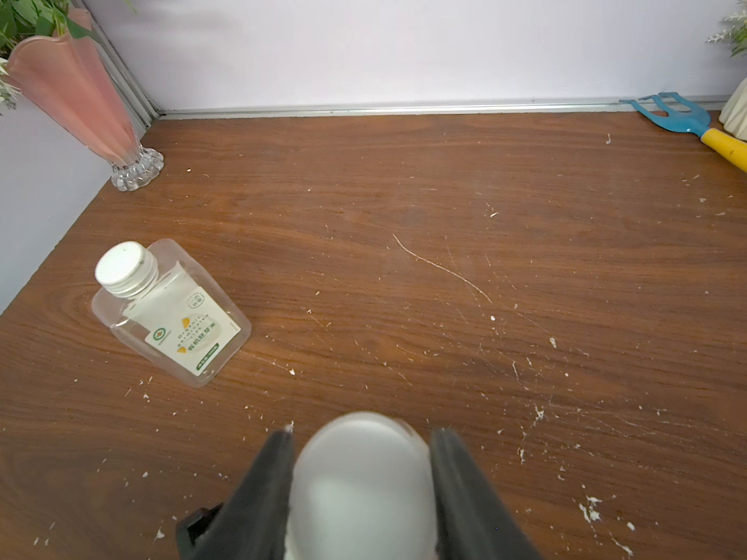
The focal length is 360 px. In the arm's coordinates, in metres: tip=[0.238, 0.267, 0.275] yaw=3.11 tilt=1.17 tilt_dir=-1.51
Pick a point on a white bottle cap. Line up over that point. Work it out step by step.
White bottle cap: pixel (361, 479)
Spot straight below the gripper: (348, 451)
Gap right in the picture: about 0.005 m
Gap up in the picture: about -0.008 m
Picture right, in the arm's axes = (cos(yaw), sin(yaw)) = (cos(3.11), sin(3.11)) = (-1.000, 0.032)
Picture up, in the arm's axes = (-sin(yaw), cos(yaw)) = (-0.032, -1.000)
Move = gap right * picture right + gap up * picture up = 0.005 * (-1.000, 0.032) + (-0.008) * (-0.032, -1.000) = (-0.005, 0.008) m
Goal = tip + move = (0.238, 0.267) + (-0.005, 0.008) = (0.233, 0.275) m
Length of the move = sqrt((-0.005)^2 + 0.008^2) = 0.009 m
Lined up before the move (within 0.02 m)? 0.009 < 0.02, so yes
